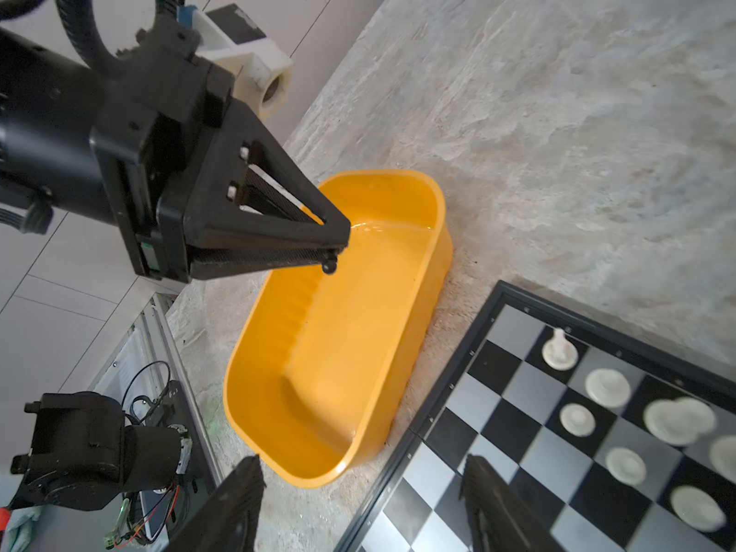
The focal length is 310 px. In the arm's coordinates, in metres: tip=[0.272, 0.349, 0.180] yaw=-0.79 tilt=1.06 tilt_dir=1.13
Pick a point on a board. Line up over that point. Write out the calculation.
Board: pixel (494, 403)
Spot straight below the gripper: (478, 474)
Offset right in the picture ≈ 0.022 m
Offset up in the picture ≈ 0.040 m
Picture right, in the arm's axes = (cos(yaw), sin(yaw)) = (cos(-0.79), sin(-0.79)) = (0.704, -0.710)
Picture up, in the arm's axes = (-sin(yaw), cos(yaw)) = (0.710, 0.704)
Move = offset right * picture right + offset up * picture up = 0.022 * (0.704, -0.710) + 0.040 * (0.710, 0.704) = (0.044, 0.013) m
Target = tip + move = (0.272, 0.349) + (0.044, 0.013) = (0.316, 0.362) m
Length of the move = sqrt(0.044^2 + 0.013^2) = 0.046 m
Lined up before the move (within 0.02 m)? 0.046 >= 0.02, so no
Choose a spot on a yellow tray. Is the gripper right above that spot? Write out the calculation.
Yellow tray: pixel (329, 343)
Spot straight below the gripper: (478, 474)
Offset right in the picture ≈ -0.131 m
Offset up in the picture ≈ 0.114 m
Picture right, in the arm's axes = (cos(yaw), sin(yaw)) = (cos(-0.79), sin(-0.79)) = (0.704, -0.710)
Picture up, in the arm's axes = (-sin(yaw), cos(yaw)) = (0.710, 0.704)
Move = offset right * picture right + offset up * picture up = -0.131 * (0.704, -0.710) + 0.114 * (0.710, 0.704) = (-0.011, 0.173) m
Target = tip + move = (0.272, 0.349) + (-0.011, 0.173) = (0.261, 0.522) m
Length of the move = sqrt((-0.011)^2 + 0.173^2) = 0.173 m
Lined up (within 0.02 m)? 0.173 >= 0.02, so no
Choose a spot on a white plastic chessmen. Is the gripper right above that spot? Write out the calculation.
White plastic chessmen: pixel (697, 508)
Spot straight below the gripper: (478, 474)
Offset right in the picture ≈ 0.103 m
Offset up in the picture ≈ -0.014 m
Picture right, in the arm's axes = (cos(yaw), sin(yaw)) = (cos(-0.79), sin(-0.79)) = (0.704, -0.710)
Picture up, in the arm's axes = (-sin(yaw), cos(yaw)) = (0.710, 0.704)
Move = offset right * picture right + offset up * picture up = 0.103 * (0.704, -0.710) + (-0.014) * (0.710, 0.704) = (0.063, -0.083) m
Target = tip + move = (0.272, 0.349) + (0.063, -0.083) = (0.335, 0.266) m
Length of the move = sqrt(0.063^2 + (-0.083)^2) = 0.104 m
Lined up (within 0.02 m)? 0.104 >= 0.02, so no
